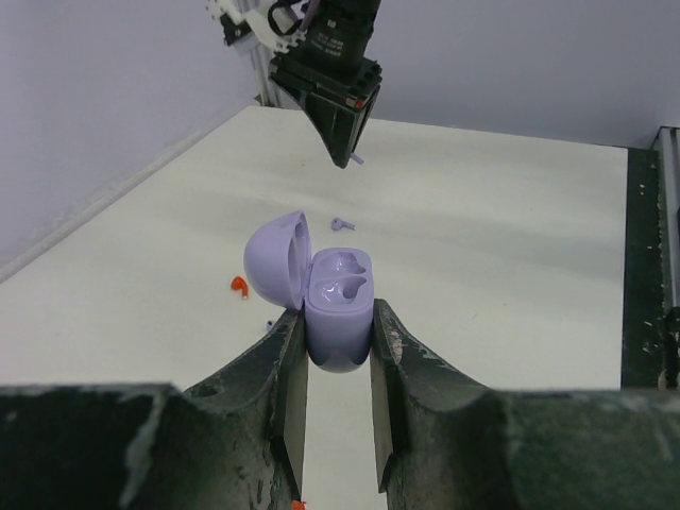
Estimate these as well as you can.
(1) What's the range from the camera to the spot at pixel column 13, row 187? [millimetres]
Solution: I'd say 528 mm.
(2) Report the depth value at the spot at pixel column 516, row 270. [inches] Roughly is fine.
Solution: Roughly 18 in from the viewpoint.
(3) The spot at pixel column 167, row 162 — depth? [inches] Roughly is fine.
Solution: Close to 28 in.
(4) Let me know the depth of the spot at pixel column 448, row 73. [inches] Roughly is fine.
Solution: 29 in.
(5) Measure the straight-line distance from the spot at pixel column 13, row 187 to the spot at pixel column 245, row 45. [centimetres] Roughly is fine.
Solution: ~37 cm
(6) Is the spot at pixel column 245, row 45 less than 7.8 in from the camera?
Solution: No
